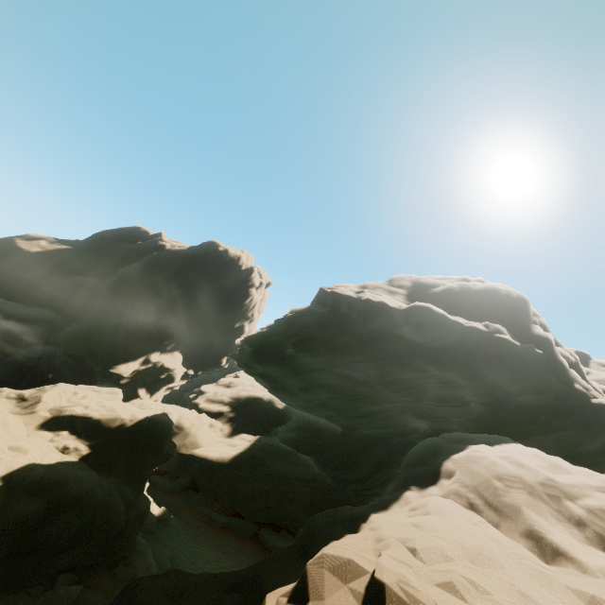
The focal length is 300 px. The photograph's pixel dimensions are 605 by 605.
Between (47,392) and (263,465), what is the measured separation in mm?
18607

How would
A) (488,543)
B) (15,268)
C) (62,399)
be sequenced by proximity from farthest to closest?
1. (15,268)
2. (62,399)
3. (488,543)

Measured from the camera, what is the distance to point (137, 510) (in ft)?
48.0

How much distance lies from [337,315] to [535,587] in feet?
42.7

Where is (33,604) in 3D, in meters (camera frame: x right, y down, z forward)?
(-9.88, 11.09, 11.11)

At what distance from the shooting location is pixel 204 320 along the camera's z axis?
50.0 meters

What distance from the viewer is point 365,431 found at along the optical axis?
24.0 m

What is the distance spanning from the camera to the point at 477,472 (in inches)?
325

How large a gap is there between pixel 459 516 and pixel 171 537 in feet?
72.3

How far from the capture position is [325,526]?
6.96 meters

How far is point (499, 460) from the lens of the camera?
8.57 meters

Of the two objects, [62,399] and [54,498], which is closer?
[54,498]

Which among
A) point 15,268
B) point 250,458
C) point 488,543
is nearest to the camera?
point 488,543

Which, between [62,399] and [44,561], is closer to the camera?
[44,561]

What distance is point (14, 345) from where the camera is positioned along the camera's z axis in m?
32.8

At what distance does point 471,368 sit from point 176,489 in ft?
91.9

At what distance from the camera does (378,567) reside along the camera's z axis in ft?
14.1

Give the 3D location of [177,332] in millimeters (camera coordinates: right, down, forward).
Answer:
(-18154, 4316, 43844)

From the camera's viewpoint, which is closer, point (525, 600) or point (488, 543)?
point (525, 600)

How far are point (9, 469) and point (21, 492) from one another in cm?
121

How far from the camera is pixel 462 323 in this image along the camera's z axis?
673 inches

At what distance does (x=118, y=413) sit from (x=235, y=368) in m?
50.7

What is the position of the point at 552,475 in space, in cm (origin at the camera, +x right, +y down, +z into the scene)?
(647, 449, 782)
